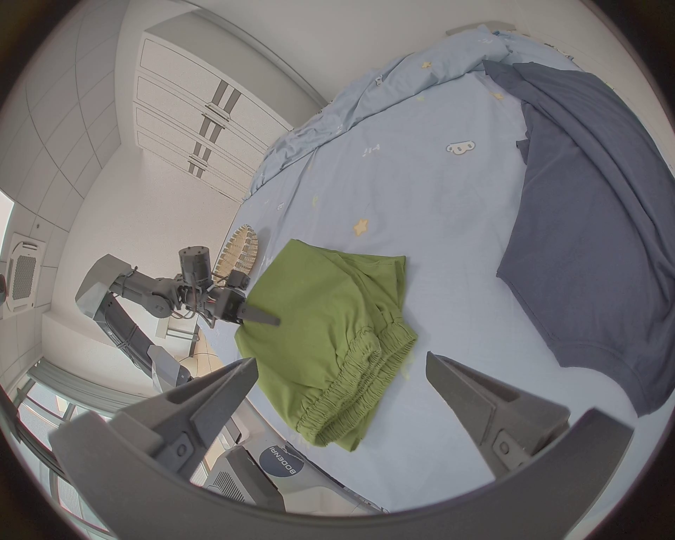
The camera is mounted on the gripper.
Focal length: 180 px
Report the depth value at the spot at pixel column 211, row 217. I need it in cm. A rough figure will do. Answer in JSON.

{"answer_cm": 229}

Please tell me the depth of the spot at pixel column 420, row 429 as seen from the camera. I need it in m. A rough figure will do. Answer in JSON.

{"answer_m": 0.15}

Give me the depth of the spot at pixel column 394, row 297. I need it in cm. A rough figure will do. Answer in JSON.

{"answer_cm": 23}

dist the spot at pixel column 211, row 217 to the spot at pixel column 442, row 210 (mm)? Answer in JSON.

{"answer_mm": 2957}

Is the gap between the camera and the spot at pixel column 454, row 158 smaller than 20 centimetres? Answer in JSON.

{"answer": false}

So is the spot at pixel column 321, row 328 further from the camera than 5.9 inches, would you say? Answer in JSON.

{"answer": true}

